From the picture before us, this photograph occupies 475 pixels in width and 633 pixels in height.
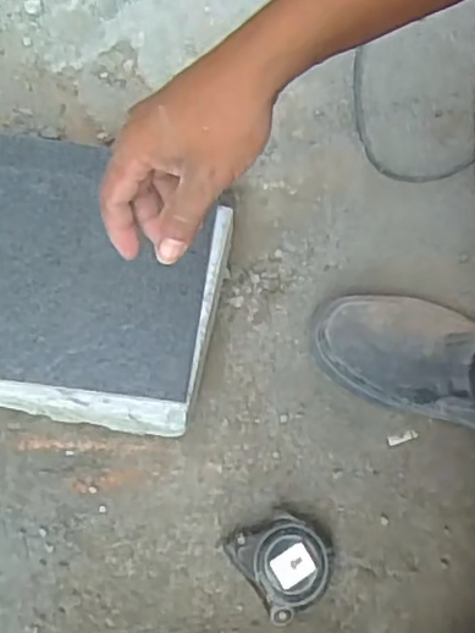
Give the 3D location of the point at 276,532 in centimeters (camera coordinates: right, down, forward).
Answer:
(3.3, 17.4, 62.9)

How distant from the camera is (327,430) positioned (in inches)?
26.93

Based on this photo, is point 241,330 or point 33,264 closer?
point 33,264

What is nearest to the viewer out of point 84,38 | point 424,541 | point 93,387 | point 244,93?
point 244,93

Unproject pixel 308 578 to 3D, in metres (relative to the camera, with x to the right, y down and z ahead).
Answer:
(0.058, 0.206, 0.616)

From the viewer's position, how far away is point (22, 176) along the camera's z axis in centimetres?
65.9

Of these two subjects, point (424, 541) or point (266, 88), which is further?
point (424, 541)

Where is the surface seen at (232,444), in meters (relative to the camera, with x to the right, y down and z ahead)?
(-0.003, 0.111, 0.676)

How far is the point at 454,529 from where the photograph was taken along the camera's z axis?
2.184ft

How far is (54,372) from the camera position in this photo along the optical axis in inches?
23.72

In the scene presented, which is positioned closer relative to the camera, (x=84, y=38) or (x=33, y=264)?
(x=33, y=264)

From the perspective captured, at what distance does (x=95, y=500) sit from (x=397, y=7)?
18.52 inches

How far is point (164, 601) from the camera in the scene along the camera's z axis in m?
0.639

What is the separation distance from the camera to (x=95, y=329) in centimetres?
61.3

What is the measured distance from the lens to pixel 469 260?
0.733m

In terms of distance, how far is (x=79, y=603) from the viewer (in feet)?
2.111

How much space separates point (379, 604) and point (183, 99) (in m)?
0.462

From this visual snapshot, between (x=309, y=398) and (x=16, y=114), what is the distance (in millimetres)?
422

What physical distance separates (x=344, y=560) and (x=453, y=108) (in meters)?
0.476

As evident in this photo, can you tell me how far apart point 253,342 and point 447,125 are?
1.040ft

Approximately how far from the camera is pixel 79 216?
2.118 feet

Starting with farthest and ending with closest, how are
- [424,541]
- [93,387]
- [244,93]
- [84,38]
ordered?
[84,38] → [424,541] → [93,387] → [244,93]

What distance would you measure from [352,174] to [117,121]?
25.2 centimetres
